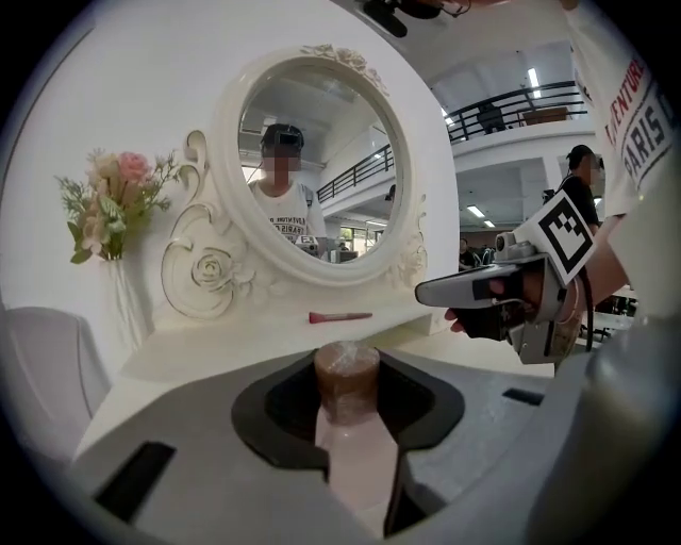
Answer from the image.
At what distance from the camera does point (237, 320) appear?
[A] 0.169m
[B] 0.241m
B
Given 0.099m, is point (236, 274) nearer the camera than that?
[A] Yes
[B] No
B
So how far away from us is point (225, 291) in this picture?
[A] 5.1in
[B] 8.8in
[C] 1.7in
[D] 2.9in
B
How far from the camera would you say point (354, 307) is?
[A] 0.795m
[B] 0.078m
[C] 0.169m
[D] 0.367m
D
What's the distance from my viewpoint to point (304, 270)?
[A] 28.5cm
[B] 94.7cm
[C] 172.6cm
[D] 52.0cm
A
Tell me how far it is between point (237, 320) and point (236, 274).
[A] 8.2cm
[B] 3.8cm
A
